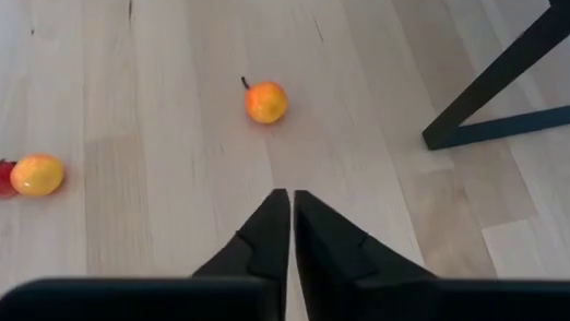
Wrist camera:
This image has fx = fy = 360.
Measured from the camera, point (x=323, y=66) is 11.9 inches away.
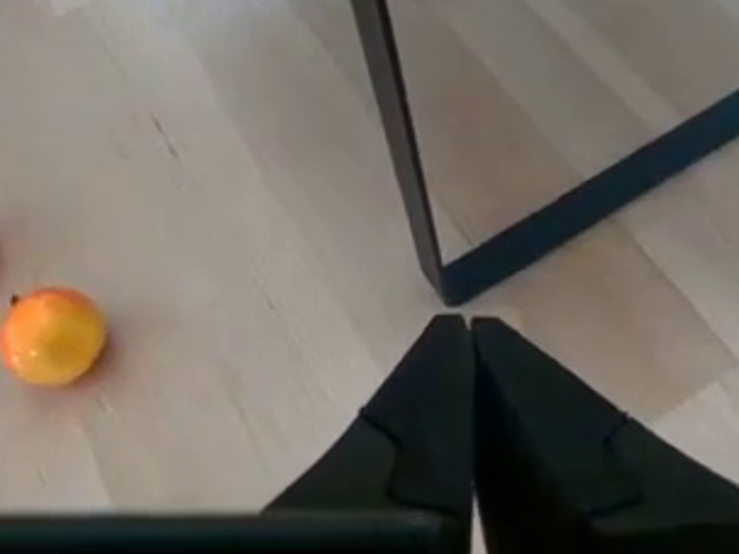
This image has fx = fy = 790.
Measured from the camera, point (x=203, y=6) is 13.7 inches away.
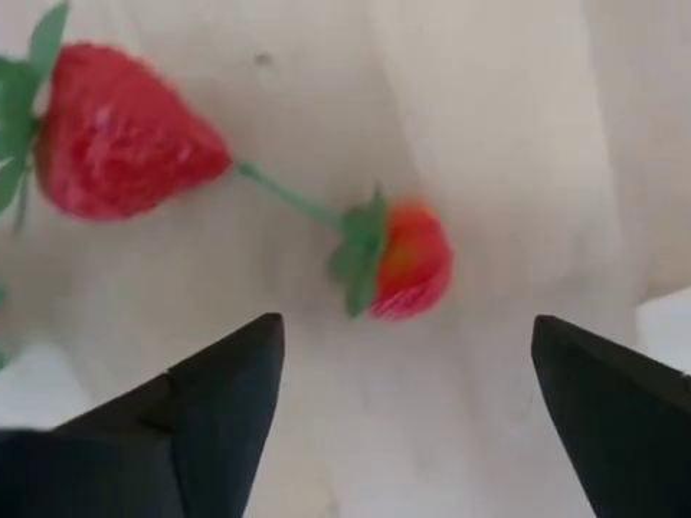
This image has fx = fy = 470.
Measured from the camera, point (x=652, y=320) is 4.8 inches away.
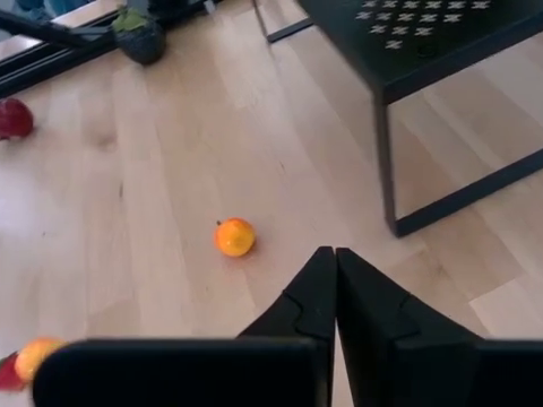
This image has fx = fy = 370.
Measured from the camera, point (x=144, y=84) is 19.5 inches away.
